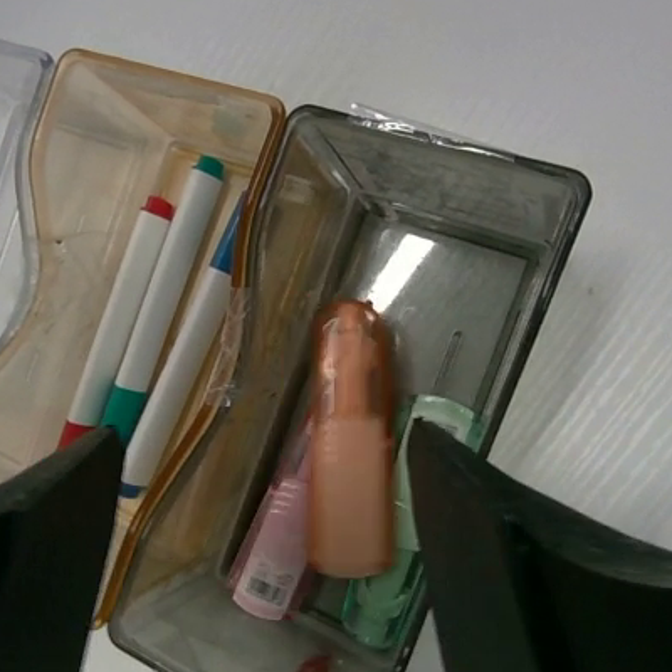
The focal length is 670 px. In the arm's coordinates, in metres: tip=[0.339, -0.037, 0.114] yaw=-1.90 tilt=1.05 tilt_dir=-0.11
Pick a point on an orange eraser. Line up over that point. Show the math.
Orange eraser: at (351, 435)
Spot straight below the gripper: (340, 441)
Gap right in the picture ≈ 0.004 m
Gap up in the picture ≈ 0.001 m
Picture right, in the arm's axes = (cos(yaw), sin(yaw)) = (cos(-1.90), sin(-1.90)) = (-0.323, -0.946)
Picture up, in the arm's axes = (-sin(yaw), cos(yaw)) = (0.946, -0.323)
Move = gap right · picture right + gap up · picture up = 0.004 · (-0.323, -0.946) + 0.001 · (0.946, -0.323) = (0.000, -0.004) m
Target = tip + move = (0.339, -0.037) + (0.000, -0.004) = (0.339, -0.041) m
Distance to move = √(0.000² + (-0.004)²) = 0.004 m
Already lined up (within 0.02 m)? 0.004 < 0.02, so yes
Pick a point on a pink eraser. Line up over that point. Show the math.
Pink eraser: at (271, 567)
Spot straight below the gripper: (340, 441)
Gap right in the picture ≈ -0.028 m
Gap up in the picture ≈ -0.041 m
Picture right, in the arm's axes = (cos(yaw), sin(yaw)) = (cos(-1.90), sin(-1.90)) = (-0.323, -0.946)
Picture up, in the arm's axes = (-sin(yaw), cos(yaw)) = (0.946, -0.323)
Move = gap right · picture right + gap up · picture up = -0.028 · (-0.323, -0.946) + (-0.041) · (0.946, -0.323) = (-0.030, 0.040) m
Target = tip + move = (0.339, -0.037) + (-0.030, 0.040) = (0.309, 0.003) m
Distance to move = √((-0.030)² + 0.040²) = 0.050 m
Already lined up (within 0.02 m)? 0.050 ≥ 0.02, so no
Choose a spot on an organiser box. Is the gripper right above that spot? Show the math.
Organiser box: at (452, 163)
Spot straight below the gripper: (340, 441)
Gap right in the picture ≈ 0.041 m
Gap up in the picture ≈ 0.071 m
Picture right, in the arm's axes = (cos(yaw), sin(yaw)) = (cos(-1.90), sin(-1.90)) = (-0.323, -0.946)
Picture up, in the arm's axes = (-sin(yaw), cos(yaw)) = (0.946, -0.323)
Move = gap right · picture right + gap up · picture up = 0.041 · (-0.323, -0.946) + 0.071 · (0.946, -0.323) = (0.054, -0.062) m
Target = tip + move = (0.339, -0.037) + (0.054, -0.062) = (0.393, -0.099) m
Distance to move = √(0.054² + (-0.062)²) = 0.082 m
Lined up (within 0.02 m)? 0.082 ≥ 0.02, so no
